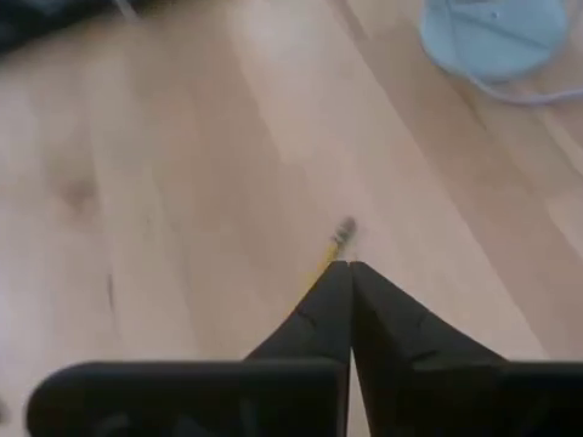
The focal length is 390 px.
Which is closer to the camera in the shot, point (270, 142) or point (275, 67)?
point (270, 142)

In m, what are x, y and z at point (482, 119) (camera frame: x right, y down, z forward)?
(0.135, -0.070, 0.268)

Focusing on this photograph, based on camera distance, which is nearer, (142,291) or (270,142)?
(142,291)

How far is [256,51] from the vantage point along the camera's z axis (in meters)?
0.340

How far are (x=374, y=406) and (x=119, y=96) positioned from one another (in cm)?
35.4

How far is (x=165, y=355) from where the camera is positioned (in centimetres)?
25.5

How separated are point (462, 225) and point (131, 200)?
240 mm

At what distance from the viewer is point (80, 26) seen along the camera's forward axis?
15.94 inches

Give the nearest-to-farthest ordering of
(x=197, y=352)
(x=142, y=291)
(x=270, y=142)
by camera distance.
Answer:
1. (x=197, y=352)
2. (x=142, y=291)
3. (x=270, y=142)

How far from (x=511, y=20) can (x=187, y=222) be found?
0.281 m

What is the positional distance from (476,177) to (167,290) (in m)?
0.221

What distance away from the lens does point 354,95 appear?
0.300 m

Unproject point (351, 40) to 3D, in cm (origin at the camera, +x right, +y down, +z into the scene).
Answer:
(5.0, -14.8, 32.2)

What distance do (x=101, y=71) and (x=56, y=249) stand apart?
6.83 inches

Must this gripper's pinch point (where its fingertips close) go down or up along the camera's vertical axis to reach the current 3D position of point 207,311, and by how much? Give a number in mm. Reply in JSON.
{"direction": "down", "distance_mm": 43}

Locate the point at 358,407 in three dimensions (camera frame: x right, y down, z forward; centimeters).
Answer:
(3.8, 10.5, 21.8)

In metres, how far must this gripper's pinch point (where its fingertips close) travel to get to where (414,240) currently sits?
0.151

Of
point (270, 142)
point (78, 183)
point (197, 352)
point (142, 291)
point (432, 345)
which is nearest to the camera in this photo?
point (432, 345)

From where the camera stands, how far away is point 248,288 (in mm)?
260

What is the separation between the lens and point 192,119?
327 mm

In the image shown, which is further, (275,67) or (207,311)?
(275,67)

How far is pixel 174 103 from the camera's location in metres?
0.337

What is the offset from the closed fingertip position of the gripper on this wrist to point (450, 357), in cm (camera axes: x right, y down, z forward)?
(0.5, 0.3, -5.3)

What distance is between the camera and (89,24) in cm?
40.4

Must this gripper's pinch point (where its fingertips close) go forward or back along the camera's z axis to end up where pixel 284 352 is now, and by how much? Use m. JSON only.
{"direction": "back", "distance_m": 0.049}

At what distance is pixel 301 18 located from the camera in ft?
1.127

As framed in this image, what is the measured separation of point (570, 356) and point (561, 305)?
2.7 cm
